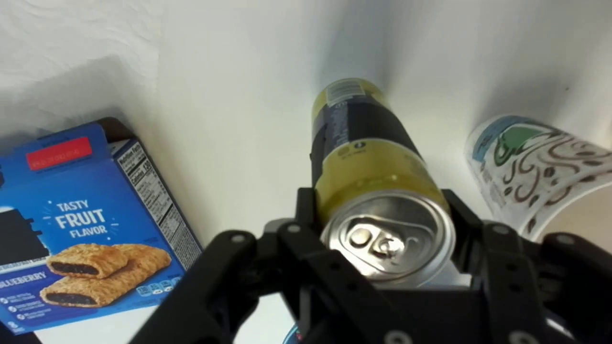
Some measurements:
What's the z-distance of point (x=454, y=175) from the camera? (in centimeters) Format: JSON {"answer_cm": 29.7}
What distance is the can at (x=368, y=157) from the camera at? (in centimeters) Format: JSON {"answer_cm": 14.4}
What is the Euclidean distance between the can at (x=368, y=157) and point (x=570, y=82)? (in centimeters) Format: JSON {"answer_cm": 21.1}
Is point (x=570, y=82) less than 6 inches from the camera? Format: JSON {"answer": false}
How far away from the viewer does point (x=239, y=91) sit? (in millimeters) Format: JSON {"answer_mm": 263}
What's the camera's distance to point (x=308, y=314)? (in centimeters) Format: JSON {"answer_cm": 10.4}
